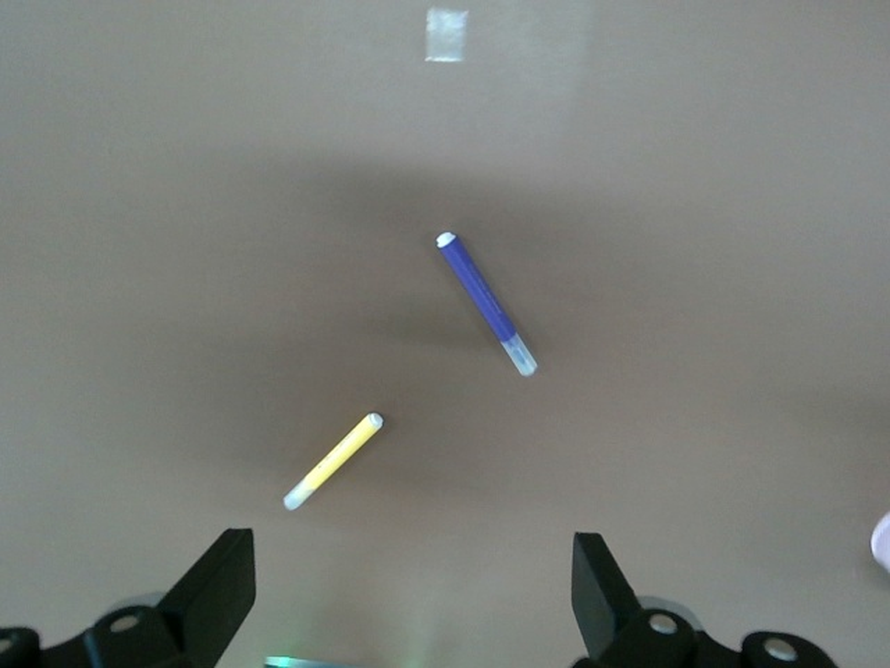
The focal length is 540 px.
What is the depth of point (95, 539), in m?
0.54
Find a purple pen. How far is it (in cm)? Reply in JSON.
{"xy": [449, 244], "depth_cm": 39.9}
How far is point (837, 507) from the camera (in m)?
0.50
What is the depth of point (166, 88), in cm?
36.8
